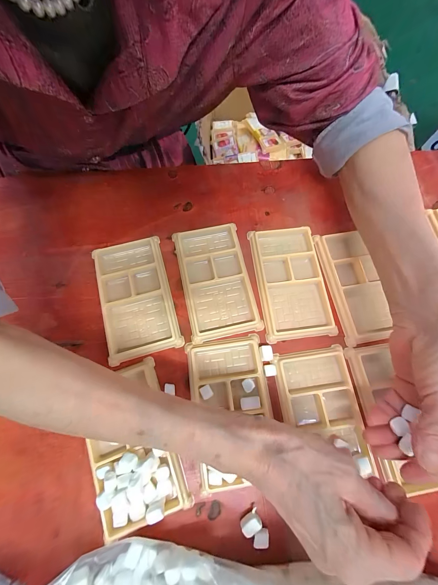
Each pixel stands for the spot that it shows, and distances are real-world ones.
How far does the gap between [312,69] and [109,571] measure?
451 mm

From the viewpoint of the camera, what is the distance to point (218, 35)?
0.199 metres

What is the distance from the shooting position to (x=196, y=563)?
186 mm

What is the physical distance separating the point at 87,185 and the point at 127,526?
0.380m

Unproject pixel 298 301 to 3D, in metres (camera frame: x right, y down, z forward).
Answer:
(0.093, 0.010, 0.285)

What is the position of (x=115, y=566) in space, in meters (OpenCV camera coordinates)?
(-0.084, 0.221, 0.198)

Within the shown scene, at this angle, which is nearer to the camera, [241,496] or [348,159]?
[241,496]

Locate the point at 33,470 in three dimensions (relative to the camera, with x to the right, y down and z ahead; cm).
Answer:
(-16.9, 16.2, 22.3)

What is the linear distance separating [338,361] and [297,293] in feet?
0.277

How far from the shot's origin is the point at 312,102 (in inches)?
9.19

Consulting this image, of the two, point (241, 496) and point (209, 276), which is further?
point (209, 276)

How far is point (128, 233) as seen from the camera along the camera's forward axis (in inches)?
12.20

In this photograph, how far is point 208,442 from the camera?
0.482 feet

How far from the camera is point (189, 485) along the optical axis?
0.227 meters

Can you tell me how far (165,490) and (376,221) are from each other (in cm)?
30.8

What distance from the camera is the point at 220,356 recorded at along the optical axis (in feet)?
0.867

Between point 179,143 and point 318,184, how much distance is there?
23.9 centimetres

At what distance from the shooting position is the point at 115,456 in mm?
226

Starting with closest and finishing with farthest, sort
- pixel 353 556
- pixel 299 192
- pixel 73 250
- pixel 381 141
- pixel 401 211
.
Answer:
pixel 353 556 → pixel 401 211 → pixel 381 141 → pixel 73 250 → pixel 299 192

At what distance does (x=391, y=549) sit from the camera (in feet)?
0.447

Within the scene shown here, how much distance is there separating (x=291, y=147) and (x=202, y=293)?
0.700 meters

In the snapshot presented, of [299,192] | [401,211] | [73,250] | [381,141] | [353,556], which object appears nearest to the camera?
[353,556]

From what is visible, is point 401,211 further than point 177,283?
No
